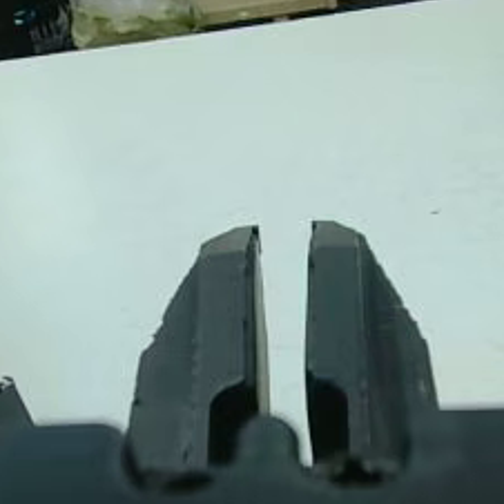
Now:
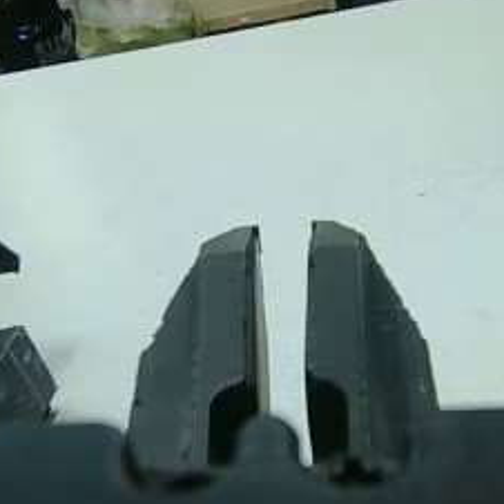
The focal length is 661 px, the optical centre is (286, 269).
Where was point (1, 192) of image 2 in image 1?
out of view
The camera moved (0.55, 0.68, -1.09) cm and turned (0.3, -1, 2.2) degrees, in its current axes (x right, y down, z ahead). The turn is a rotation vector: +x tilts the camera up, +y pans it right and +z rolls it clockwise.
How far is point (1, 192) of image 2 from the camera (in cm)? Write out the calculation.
Same point in image 1: out of view, so can't triangulate
Estimated depth ≈ 39.8 cm
